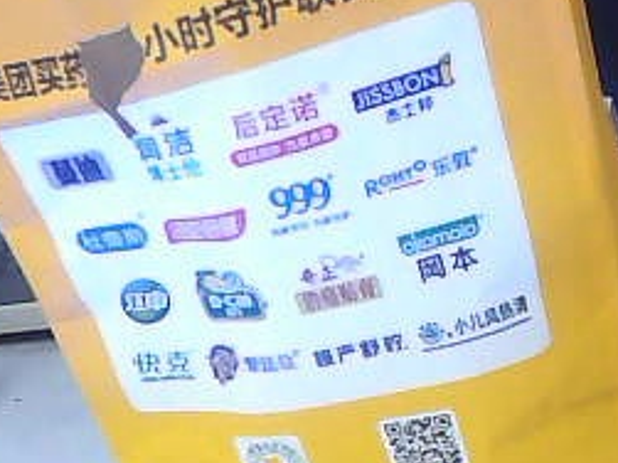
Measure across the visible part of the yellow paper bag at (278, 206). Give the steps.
Actual span: about 14.8 cm
Edges: (27, 272), (606, 121)
Span in pixels = sqrt((606 - 27)^2 + (272 - 121)^2) = 598 px
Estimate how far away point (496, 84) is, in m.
0.24
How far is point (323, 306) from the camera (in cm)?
26.9
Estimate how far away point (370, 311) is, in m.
0.27
